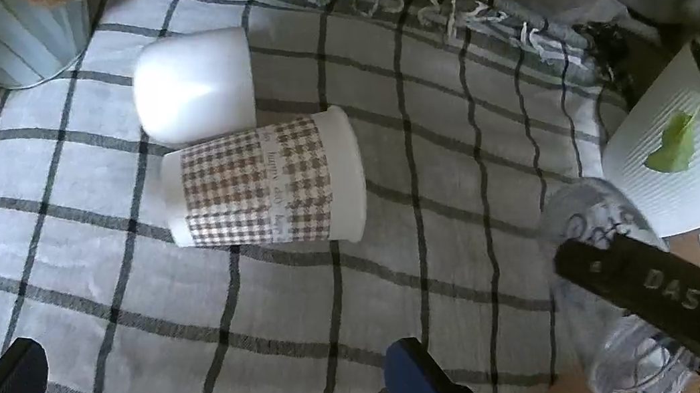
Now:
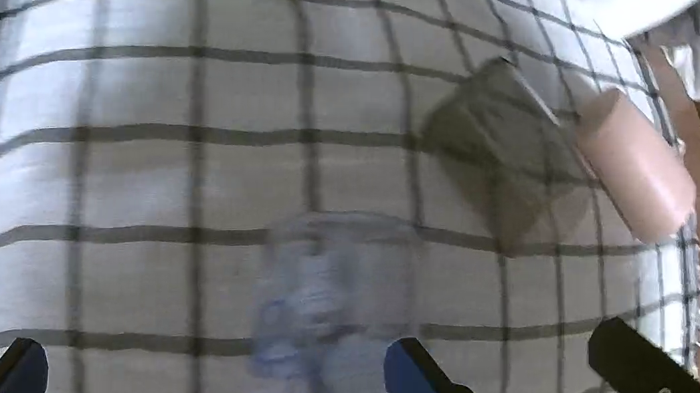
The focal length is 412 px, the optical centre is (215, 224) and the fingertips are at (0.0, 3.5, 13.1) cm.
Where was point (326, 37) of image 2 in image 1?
[255, 308]
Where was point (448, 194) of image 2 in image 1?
out of view
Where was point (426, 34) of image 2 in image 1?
[385, 300]
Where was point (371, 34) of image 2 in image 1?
[313, 305]
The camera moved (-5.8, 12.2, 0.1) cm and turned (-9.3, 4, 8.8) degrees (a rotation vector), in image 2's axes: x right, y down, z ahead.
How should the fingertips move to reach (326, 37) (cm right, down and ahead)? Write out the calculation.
Same point in image 1: (255, 308)
Lens distortion: too large to triangulate
Depth ≈ 22.7 cm
Right of the camera ≈ 6.8 cm
Down from the camera ≈ -11.4 cm
Offset = (right, down, depth) - fingertips = (6.8, -11.4, 22.7) - (0.0, 3.5, 13.1) = (6.8, -14.9, 9.6) cm
Between the fingers? no
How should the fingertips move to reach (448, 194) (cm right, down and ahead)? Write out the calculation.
Same point in image 1: out of view, so can't triangulate
Depth ≈ 21.0 cm
Right of the camera ≈ 13.4 cm
Down from the camera ≈ -1.7 cm
Offset = (right, down, depth) - fingertips = (13.4, -1.7, 21.0) - (0.0, 3.5, 13.1) = (13.4, -5.2, 7.9) cm
Between the fingers? no
